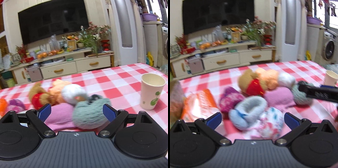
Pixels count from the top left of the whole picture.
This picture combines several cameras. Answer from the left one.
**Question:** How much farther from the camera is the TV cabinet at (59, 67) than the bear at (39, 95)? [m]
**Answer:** 1.038 metres.

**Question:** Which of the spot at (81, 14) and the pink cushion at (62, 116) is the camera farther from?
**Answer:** The spot at (81, 14).

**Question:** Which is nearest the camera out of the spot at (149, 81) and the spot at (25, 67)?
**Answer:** The spot at (149, 81).

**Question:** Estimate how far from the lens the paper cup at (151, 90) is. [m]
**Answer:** 0.173 metres.

